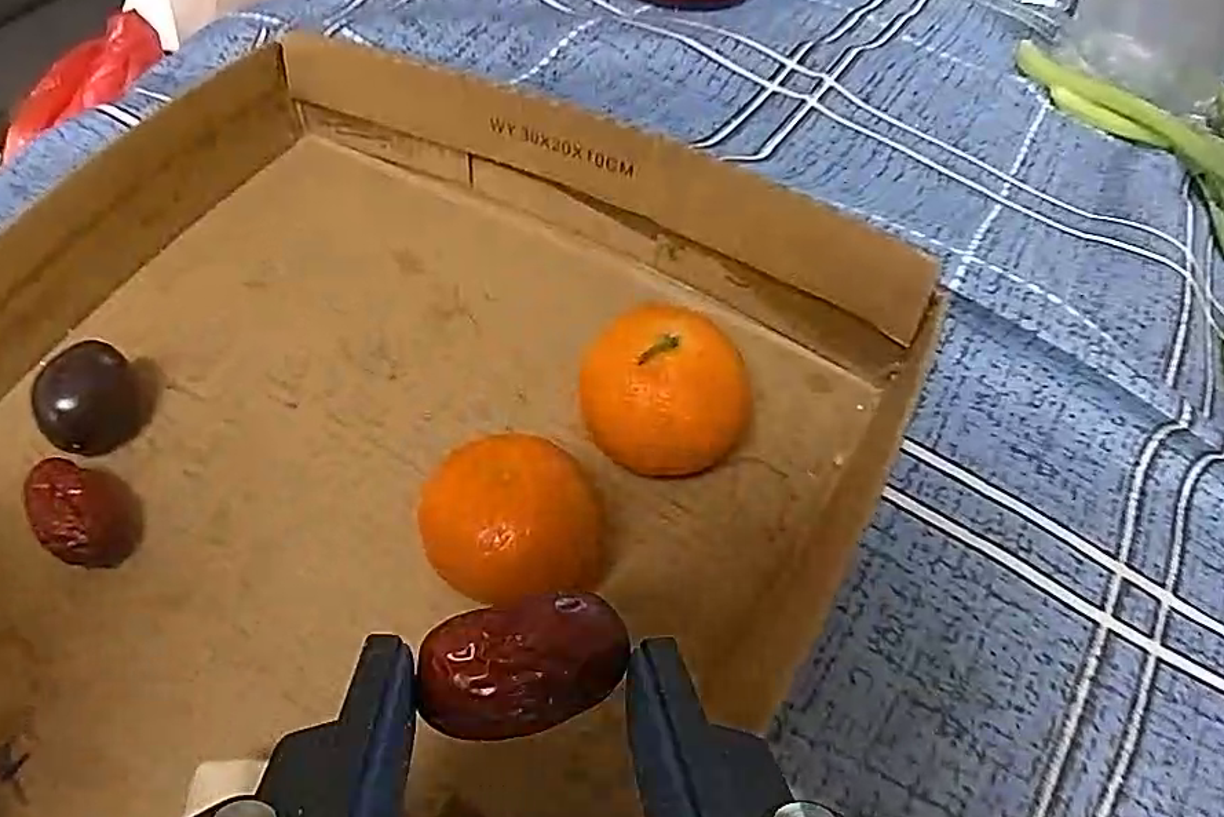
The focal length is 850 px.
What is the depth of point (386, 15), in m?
0.289
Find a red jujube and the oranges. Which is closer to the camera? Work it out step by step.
Red jujube: pixel (521, 664), depth: about 11.3 cm
Oranges: pixel (510, 517), depth: about 14.7 cm
Depths: 11.3 < 14.7
Closer to the camera: red jujube
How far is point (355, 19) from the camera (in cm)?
28.8
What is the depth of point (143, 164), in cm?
21.6
